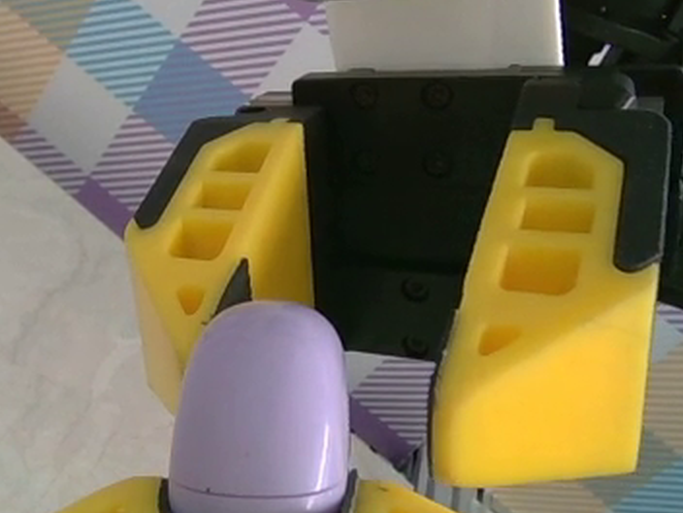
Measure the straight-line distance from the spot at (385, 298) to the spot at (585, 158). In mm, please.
That's roughly 66 millimeters.
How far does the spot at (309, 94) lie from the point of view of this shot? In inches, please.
6.7 inches.
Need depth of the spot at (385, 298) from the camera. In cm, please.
The spot at (385, 298) sits about 18.4 centimeters away.
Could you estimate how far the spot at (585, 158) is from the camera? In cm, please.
13.1 centimeters or so.
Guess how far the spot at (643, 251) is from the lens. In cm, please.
The camera is 11.3 centimeters from the spot at (643, 251).
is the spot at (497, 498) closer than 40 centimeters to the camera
no
